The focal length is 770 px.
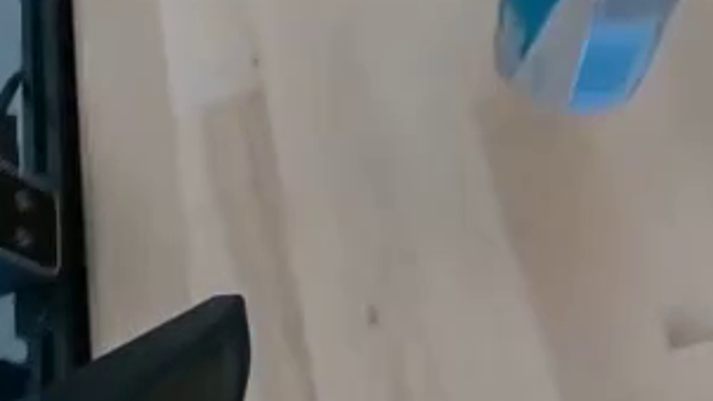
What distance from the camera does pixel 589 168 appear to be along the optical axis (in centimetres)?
32.1

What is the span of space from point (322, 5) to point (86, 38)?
0.132m

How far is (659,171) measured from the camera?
0.311 metres

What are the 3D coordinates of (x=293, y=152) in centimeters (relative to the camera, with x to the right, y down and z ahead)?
(-2.8, -2.3, 36.5)

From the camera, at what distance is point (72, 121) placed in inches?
16.19

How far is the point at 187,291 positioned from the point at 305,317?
58 mm

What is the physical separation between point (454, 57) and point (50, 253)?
0.199 meters

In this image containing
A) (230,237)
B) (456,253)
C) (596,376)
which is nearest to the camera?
(596,376)

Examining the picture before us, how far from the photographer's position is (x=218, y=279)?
0.351 meters

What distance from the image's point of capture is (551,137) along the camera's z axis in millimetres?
331

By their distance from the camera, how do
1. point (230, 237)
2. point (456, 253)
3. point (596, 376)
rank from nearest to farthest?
point (596, 376), point (456, 253), point (230, 237)

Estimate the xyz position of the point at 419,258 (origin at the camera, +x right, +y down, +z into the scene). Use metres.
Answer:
(0.028, 0.025, 0.328)

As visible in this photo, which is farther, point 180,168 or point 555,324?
point 180,168

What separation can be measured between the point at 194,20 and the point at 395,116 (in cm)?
12.8

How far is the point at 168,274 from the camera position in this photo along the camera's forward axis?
0.359 metres

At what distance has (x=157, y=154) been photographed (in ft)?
1.266

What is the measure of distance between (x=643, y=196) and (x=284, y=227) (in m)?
0.158

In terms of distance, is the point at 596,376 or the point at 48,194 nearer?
the point at 596,376

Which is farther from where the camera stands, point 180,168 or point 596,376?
point 180,168

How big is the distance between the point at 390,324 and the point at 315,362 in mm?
35

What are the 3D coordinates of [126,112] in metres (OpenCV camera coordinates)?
(-0.114, -0.045, 0.401)

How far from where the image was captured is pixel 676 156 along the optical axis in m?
0.312

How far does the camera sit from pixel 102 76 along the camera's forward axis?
16.32 inches
